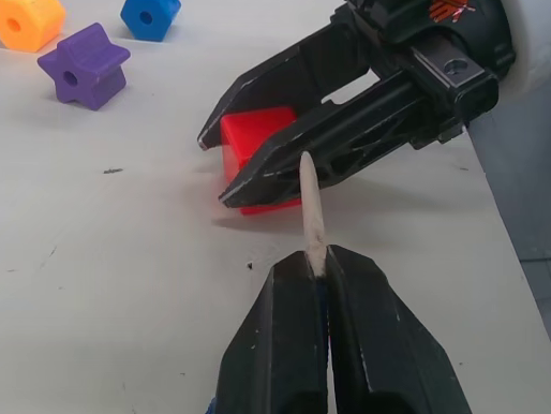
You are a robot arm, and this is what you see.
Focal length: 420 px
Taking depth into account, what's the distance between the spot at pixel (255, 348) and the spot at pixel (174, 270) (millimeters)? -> Approximately 81 millimeters.
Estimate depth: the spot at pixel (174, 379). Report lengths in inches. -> I'd say 4.5 inches.
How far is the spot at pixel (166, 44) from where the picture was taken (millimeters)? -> Its depth is about 274 millimeters.
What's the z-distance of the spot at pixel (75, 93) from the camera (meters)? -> Its depth is about 0.207 meters.
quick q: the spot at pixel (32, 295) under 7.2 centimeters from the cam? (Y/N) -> N
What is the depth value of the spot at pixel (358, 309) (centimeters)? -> 7.0 centimeters, roughly.
